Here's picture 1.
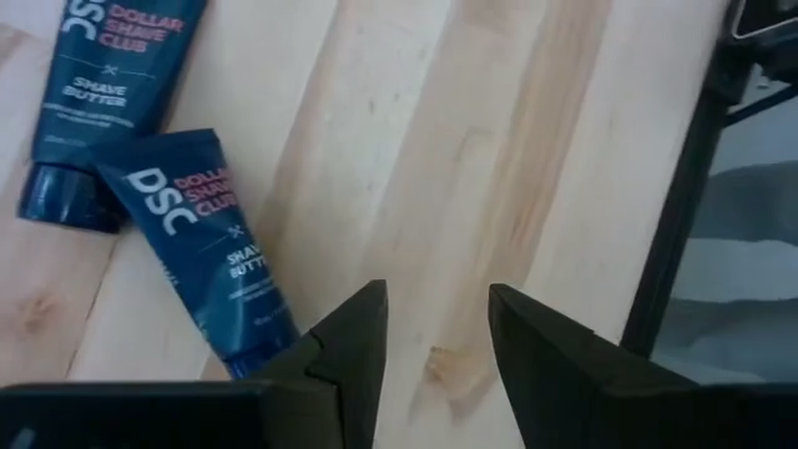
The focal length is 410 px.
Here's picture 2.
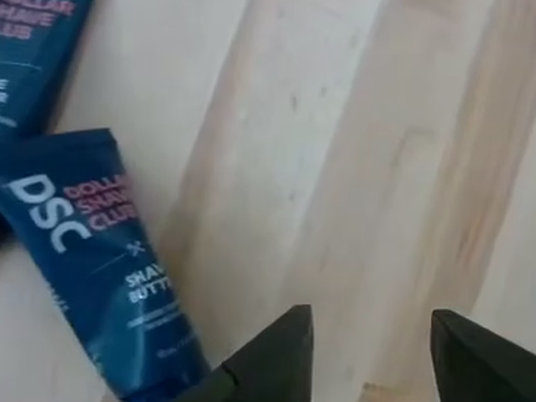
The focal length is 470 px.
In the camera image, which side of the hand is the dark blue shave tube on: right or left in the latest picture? left
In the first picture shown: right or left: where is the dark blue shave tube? left
